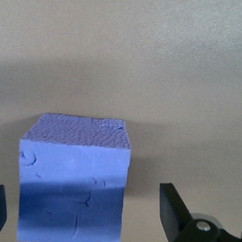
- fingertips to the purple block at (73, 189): 0.03m
